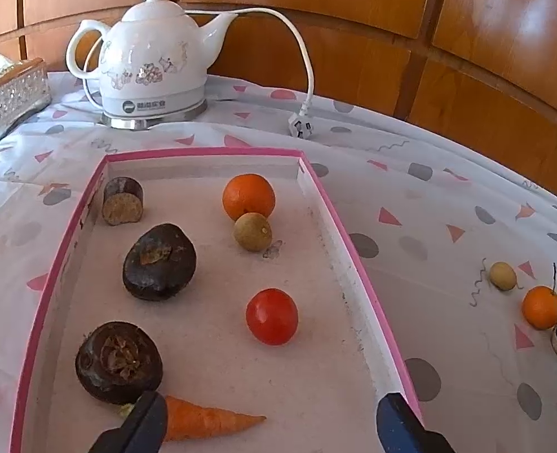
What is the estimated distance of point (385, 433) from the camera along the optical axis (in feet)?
0.30

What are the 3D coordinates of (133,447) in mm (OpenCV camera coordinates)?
(-39, 56, 71)

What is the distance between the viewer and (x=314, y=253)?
0.836ft

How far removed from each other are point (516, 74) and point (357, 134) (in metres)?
0.29

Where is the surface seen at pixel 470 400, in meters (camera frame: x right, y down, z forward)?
(0.126, 0.104, 0.177)

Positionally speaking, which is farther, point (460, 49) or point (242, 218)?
point (460, 49)

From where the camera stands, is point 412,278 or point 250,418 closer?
point 250,418

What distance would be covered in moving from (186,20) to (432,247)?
0.40 m

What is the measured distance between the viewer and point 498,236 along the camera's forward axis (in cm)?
35.2

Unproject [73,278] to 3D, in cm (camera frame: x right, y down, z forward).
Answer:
(-13.6, 2.8, 20.0)

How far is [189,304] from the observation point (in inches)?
7.93

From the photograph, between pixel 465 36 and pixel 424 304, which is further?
pixel 465 36

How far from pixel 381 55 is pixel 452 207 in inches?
9.99

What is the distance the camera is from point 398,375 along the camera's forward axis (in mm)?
153

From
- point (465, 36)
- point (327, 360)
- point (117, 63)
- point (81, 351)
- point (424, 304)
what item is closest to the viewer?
point (81, 351)

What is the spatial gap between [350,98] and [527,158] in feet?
1.03

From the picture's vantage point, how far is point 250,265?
0.24m

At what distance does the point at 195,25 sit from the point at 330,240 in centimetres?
35.7

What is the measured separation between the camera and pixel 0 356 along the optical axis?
0.495 ft

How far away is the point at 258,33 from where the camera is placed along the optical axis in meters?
0.48

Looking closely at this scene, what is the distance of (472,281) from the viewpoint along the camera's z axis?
0.28 meters

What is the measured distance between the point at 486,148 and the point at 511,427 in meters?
0.46

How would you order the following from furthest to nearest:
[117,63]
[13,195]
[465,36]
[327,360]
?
[465,36]
[117,63]
[13,195]
[327,360]
